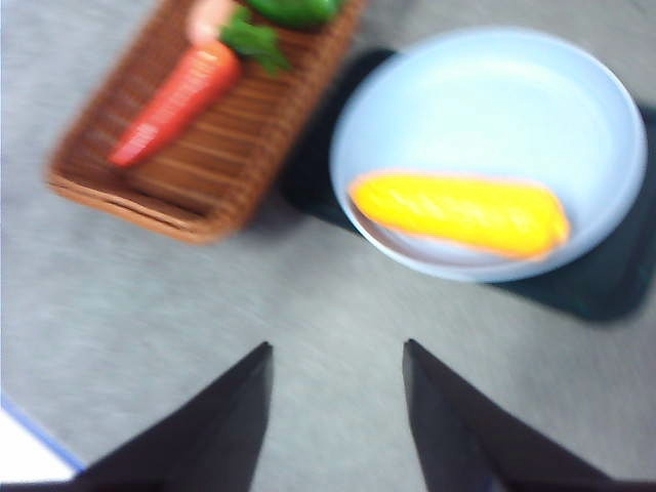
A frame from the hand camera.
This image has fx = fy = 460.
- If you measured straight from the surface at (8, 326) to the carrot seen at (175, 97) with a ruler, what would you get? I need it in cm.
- Approximately 24.3 cm.
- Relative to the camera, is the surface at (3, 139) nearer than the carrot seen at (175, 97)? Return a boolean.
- false
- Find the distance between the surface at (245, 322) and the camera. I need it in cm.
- Its depth is about 34.0 cm.
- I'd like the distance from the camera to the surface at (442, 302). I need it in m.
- 0.309 m from the camera.
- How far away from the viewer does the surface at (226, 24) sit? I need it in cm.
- The surface at (226, 24) sits about 40.3 cm away.
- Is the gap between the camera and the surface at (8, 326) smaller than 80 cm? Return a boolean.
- true
